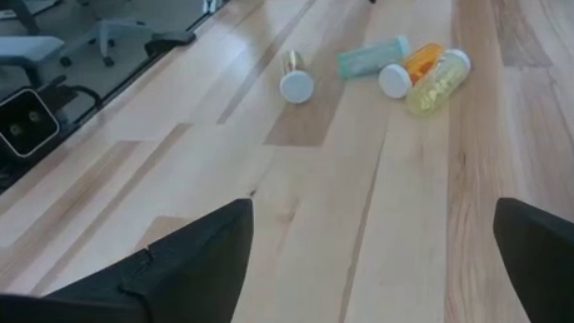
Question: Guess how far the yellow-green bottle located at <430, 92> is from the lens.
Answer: 30.9 cm.

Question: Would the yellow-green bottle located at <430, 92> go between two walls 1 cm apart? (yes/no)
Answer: No.

